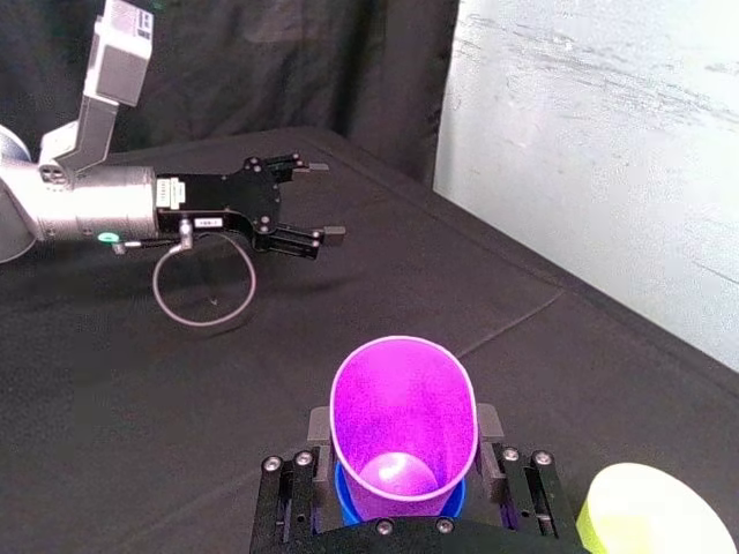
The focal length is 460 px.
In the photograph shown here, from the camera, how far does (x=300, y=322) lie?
0.424 meters

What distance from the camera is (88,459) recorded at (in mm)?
301

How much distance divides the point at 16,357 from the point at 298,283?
0.802 ft

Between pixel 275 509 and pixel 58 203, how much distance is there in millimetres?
290

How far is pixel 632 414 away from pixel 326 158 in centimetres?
56.5

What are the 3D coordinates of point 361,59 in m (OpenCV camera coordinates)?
(-0.022, -0.417, 0.838)

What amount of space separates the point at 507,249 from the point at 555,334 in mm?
149

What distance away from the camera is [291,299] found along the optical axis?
0.449 metres

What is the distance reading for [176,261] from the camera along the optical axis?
19.07 inches

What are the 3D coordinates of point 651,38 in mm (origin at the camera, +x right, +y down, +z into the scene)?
(379, -336, 615)

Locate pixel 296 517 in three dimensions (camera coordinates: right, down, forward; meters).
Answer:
(-0.024, 0.072, 0.139)

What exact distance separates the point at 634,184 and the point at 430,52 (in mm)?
413

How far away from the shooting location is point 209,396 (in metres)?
0.350

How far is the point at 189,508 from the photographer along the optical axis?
11.05 inches

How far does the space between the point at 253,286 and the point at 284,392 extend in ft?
0.329

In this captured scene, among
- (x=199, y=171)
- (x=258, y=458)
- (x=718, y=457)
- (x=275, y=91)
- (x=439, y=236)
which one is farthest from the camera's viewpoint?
(x=275, y=91)

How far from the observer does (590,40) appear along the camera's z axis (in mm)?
682

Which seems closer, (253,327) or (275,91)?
(253,327)

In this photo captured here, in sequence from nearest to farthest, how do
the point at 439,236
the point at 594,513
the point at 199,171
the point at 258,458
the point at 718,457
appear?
1. the point at 594,513
2. the point at 258,458
3. the point at 718,457
4. the point at 439,236
5. the point at 199,171

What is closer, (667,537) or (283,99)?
(667,537)

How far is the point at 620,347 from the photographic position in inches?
16.87

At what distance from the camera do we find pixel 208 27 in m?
0.683

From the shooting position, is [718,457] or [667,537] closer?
[667,537]
